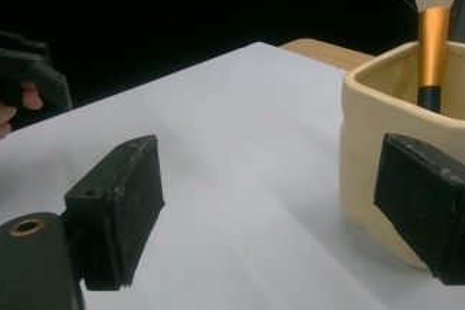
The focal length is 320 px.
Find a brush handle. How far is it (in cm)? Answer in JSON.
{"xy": [432, 56], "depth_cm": 18.9}
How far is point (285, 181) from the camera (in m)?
0.283
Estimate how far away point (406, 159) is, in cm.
9.1
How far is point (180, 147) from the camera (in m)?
0.353
